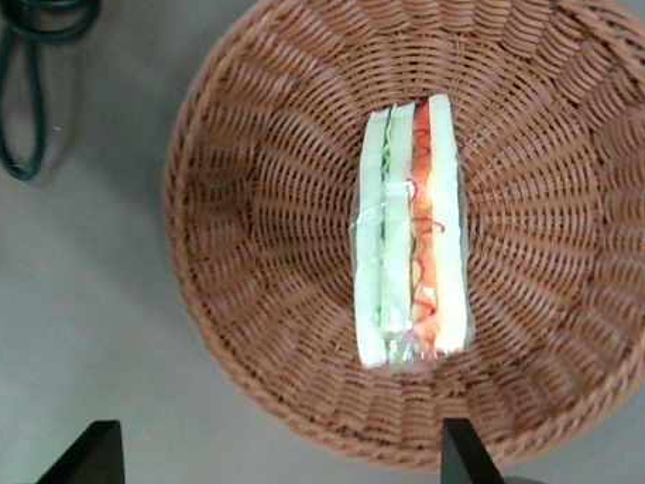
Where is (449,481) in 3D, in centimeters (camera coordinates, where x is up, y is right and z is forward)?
(-5.9, 3.1, 13.3)

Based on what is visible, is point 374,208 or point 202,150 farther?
point 202,150

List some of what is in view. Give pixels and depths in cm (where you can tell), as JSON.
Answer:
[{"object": "coiled cable", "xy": [37, 26]}, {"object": "basket", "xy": [572, 181], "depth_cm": 30.4}, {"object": "sandwich", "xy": [411, 237], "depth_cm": 25.3}]

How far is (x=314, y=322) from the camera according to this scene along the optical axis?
36.3cm

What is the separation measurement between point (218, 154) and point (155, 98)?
8.1cm

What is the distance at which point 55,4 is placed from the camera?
361 mm

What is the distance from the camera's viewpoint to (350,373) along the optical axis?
0.359 meters

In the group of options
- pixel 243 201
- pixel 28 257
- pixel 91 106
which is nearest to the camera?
pixel 243 201

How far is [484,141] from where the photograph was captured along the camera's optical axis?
308 millimetres

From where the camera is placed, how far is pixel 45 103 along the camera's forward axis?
1.296 feet

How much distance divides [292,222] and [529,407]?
0.181m

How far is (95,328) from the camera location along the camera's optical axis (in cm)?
42.6

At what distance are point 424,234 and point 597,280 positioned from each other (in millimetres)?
128

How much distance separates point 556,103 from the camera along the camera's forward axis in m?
0.299

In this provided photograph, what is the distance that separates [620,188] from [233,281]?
0.769ft

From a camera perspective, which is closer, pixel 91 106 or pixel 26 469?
pixel 91 106

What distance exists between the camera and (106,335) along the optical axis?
42.5 cm

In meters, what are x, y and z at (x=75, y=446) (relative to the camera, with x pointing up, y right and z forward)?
(-0.048, -0.058, 0.131)
